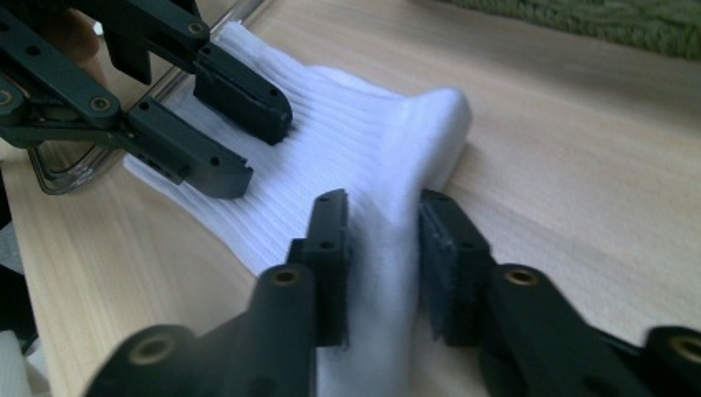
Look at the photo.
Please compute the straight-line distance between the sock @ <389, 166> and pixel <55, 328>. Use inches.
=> Somewhere around 6.5 inches.
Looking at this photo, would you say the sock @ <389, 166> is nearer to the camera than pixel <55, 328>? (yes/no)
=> Yes.
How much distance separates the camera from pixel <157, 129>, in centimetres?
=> Maybe 11.2 centimetres.
